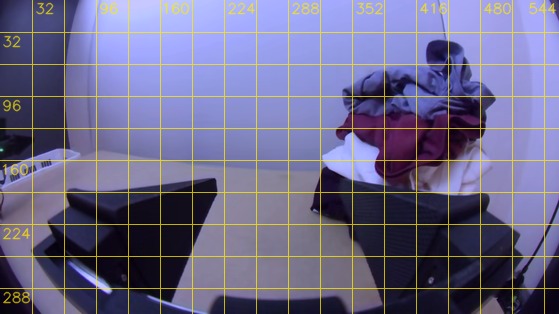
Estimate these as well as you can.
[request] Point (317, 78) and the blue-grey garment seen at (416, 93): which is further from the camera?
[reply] Point (317, 78).
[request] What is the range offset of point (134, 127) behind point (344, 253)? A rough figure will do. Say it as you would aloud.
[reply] Fifty-three centimetres.
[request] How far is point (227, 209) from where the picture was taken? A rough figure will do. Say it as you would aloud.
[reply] Thirty-seven centimetres.
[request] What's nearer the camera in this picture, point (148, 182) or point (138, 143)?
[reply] Point (148, 182).
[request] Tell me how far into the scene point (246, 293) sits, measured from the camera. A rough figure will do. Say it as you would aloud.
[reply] Eighteen centimetres.
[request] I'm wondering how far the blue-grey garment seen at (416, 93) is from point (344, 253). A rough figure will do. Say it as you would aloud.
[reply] Twenty-four centimetres.
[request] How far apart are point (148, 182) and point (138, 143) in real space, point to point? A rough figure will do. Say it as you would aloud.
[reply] Forty-seven centimetres.
